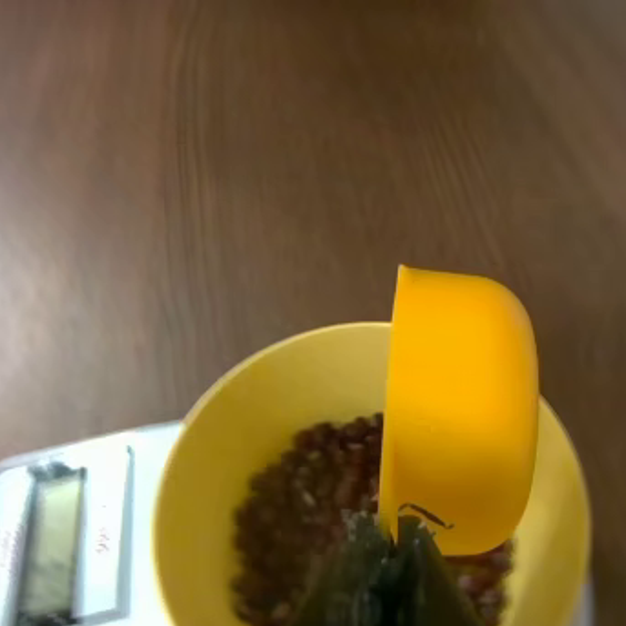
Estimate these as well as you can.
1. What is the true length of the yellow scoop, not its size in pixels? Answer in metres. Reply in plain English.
The object referred to as the yellow scoop is roughly 0.056 m long.
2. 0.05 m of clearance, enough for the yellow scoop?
Yes
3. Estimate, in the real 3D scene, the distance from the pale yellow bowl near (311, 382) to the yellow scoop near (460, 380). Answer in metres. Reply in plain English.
The Euclidean distance from the pale yellow bowl near (311, 382) to the yellow scoop near (460, 380) measures 0.108 m.
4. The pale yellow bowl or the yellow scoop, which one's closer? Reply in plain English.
Between the yellow scoop and the pale yellow bowl, the one that comes first in depth is the yellow scoop.
